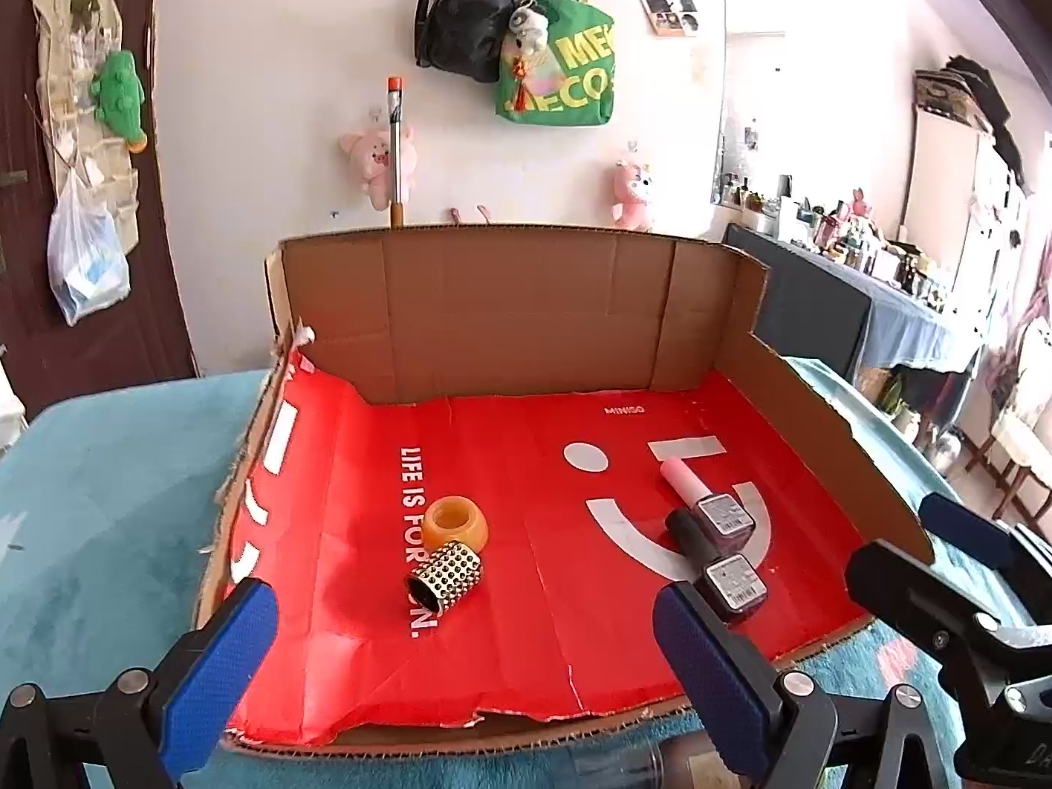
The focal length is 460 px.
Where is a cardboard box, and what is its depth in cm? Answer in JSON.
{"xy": [414, 313], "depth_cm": 31.1}
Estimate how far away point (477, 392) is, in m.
0.358
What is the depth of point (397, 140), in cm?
95.3
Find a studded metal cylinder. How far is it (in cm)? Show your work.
Location: (452, 567)
Opposite edges: (417, 603), (473, 551)
Span in the image = sqrt((473 - 417)**2 + (603 - 551)**2) = 76 px
Actual span ~ 3.7 cm
Depth = focal length * actual span / span in the image = 460 * 3.7 / 76 = 22.4 cm
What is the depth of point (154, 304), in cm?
103.5
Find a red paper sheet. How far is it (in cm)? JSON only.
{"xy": [550, 637], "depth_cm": 20.4}
